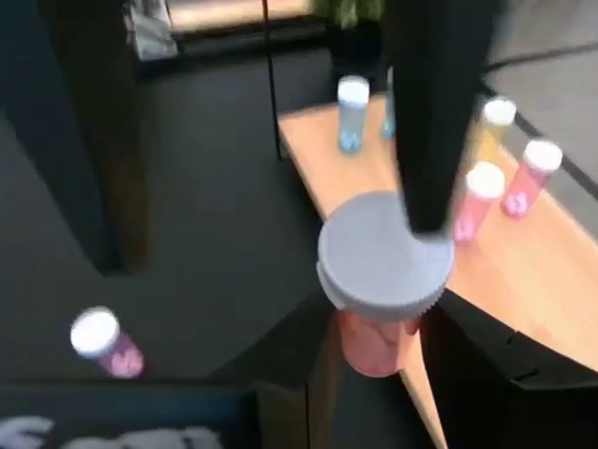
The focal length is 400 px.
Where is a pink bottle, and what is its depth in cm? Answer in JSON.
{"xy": [541, 162], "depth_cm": 29.7}
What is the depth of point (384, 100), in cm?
43.2
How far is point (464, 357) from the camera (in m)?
0.072
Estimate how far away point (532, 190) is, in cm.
31.8
